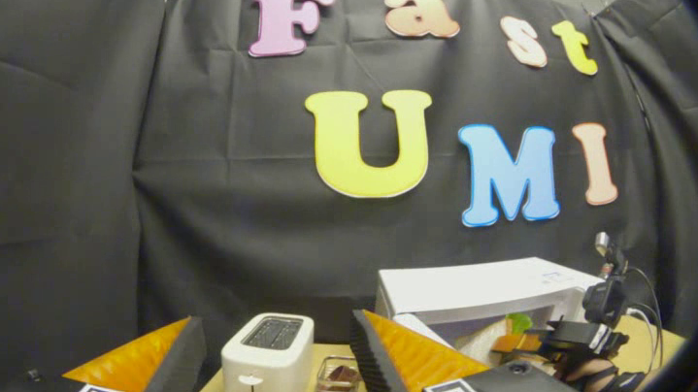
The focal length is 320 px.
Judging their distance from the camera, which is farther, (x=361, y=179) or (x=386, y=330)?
(x=361, y=179)

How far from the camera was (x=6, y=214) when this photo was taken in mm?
312

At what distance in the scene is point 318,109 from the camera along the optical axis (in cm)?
84.0

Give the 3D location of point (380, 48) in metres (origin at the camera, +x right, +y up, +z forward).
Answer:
(0.126, 0.532, 0.901)

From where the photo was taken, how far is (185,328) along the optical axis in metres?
0.122

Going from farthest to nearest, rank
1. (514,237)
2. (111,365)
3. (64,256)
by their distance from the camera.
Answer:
(514,237) → (64,256) → (111,365)

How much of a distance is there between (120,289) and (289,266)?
469 millimetres

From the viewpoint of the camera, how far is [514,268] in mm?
646

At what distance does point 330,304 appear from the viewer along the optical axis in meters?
0.782

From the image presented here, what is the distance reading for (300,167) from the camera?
0.809m

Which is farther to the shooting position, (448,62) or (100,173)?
(448,62)

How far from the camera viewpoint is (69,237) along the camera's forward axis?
47.6 cm

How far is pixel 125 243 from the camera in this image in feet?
2.193

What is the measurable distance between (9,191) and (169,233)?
1.548ft

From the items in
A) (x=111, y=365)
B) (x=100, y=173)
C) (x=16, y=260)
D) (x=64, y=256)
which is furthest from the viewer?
(x=100, y=173)

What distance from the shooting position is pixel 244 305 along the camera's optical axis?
2.516 ft

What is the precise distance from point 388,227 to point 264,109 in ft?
1.673

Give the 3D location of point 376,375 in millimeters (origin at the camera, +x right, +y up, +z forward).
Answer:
(15, -79, 103)

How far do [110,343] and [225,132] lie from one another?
758 mm

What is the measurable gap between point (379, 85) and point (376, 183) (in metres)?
0.338

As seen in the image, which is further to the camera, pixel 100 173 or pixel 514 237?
pixel 514 237

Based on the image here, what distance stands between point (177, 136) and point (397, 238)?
2.299ft

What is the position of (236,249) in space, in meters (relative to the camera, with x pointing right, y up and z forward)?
(-0.289, -0.165, 0.764)
